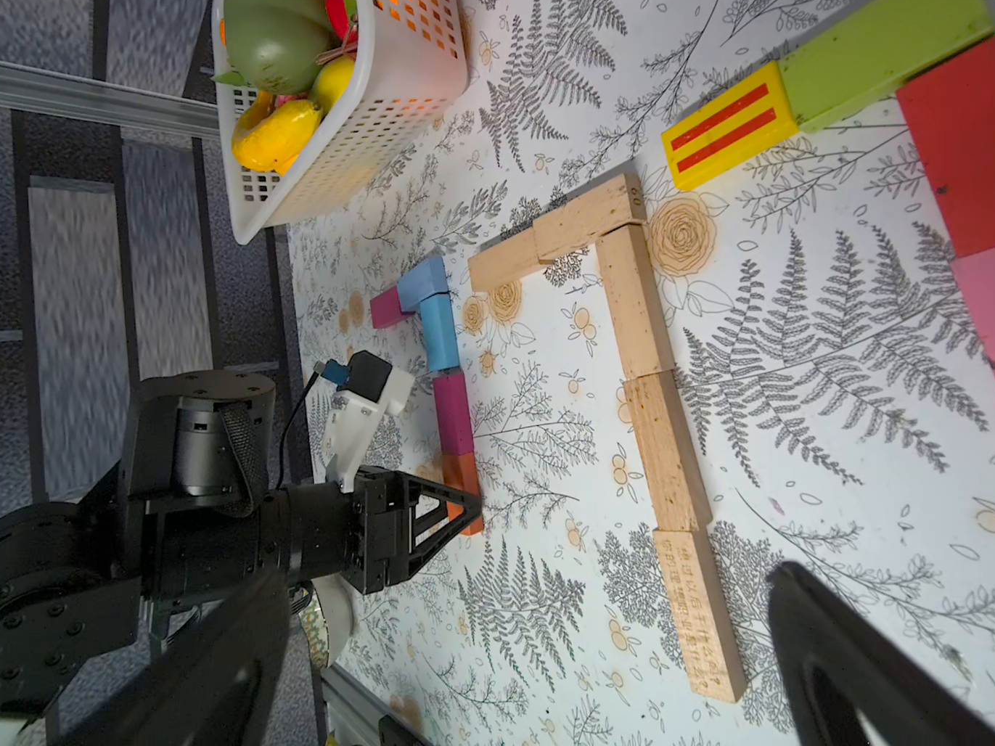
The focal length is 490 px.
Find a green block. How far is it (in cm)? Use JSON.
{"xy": [925, 18], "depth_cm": 17.1}
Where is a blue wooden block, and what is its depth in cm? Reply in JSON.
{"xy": [422, 281], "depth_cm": 42.5}
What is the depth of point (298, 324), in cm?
70.8
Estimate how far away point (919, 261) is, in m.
0.187
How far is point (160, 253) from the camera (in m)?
0.673
